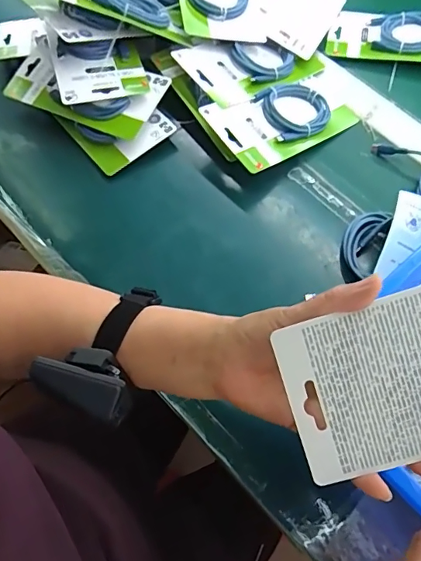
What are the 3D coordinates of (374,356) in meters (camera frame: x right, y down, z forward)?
(0.094, 0.045, 0.254)

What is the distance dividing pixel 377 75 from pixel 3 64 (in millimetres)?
478

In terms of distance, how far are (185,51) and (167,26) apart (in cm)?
5.3

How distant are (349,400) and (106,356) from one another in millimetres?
162

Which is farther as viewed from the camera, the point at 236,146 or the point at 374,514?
the point at 236,146

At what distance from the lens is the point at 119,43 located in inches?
22.86

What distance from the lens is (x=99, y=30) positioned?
0.564 meters

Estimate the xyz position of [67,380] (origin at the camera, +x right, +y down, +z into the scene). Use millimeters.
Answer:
(-96, 68, 302)

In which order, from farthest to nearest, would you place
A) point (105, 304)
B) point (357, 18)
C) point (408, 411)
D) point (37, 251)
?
point (357, 18), point (37, 251), point (105, 304), point (408, 411)

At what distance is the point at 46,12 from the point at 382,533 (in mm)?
652

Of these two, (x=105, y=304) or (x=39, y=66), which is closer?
(x=105, y=304)

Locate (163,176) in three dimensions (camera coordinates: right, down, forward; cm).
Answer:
(-5.4, -11.8, 55.3)

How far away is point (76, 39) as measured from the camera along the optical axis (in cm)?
55.4

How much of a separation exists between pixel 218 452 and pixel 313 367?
0.584 feet

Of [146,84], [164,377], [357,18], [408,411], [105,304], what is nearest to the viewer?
[408,411]

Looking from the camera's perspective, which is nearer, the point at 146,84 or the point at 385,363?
the point at 385,363

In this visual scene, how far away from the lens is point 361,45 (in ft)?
2.116

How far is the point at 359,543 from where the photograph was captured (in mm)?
349

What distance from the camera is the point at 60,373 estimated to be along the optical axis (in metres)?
0.304

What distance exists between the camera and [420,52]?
627mm

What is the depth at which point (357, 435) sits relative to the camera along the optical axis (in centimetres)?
25.7

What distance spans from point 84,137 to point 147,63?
0.127 metres

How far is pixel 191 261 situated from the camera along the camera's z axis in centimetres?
49.6
